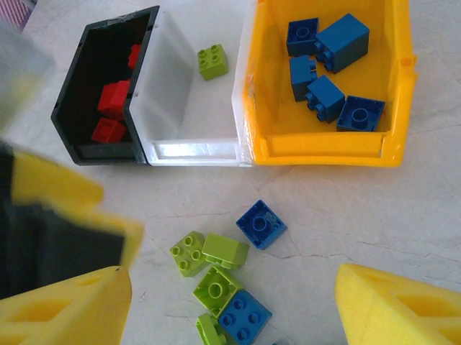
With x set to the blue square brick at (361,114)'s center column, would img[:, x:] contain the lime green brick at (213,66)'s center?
No
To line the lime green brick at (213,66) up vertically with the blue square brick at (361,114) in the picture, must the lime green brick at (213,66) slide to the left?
No
